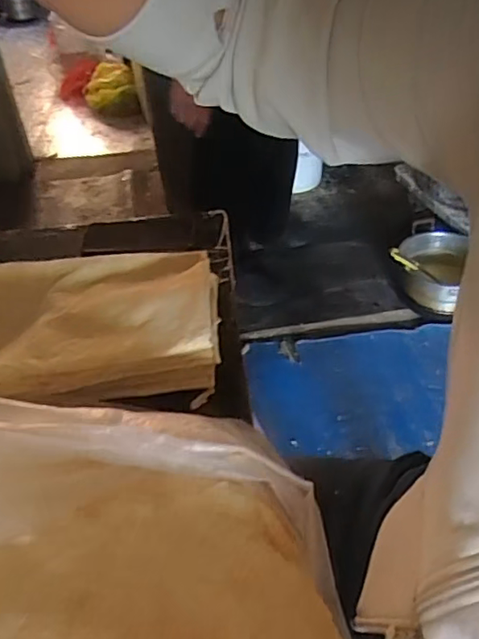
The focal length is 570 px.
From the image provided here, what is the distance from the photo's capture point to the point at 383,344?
1.743 meters

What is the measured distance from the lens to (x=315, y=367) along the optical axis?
5.614 ft

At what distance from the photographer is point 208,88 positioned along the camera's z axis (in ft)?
1.136

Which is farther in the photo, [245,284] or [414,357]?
[245,284]

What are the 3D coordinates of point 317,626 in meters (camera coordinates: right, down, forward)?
(0.056, 0.217, 0.410)

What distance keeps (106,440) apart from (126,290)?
0.804 ft

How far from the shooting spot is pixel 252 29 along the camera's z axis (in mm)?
287

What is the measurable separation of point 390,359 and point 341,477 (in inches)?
44.43

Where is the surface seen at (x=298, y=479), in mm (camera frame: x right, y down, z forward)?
(49, 131, 472)

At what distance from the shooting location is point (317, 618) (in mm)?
415

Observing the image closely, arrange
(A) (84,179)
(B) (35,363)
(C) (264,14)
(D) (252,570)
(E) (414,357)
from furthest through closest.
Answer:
(A) (84,179) > (E) (414,357) > (B) (35,363) > (D) (252,570) > (C) (264,14)

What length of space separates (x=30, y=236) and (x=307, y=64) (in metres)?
0.702

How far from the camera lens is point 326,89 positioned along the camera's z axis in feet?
1.010

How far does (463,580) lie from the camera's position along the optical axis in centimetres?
27.4

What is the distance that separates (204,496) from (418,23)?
362mm

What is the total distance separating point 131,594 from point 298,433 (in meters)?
1.140

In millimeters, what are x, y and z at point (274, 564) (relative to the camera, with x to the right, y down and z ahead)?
(27, 181, 428)

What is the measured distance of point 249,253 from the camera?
83.03 inches

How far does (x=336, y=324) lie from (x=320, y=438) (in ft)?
1.476

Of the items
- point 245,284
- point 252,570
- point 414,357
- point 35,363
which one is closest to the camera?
point 252,570

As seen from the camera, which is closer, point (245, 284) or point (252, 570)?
point (252, 570)

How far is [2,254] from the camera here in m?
0.869

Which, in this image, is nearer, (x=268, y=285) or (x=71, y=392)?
(x=71, y=392)
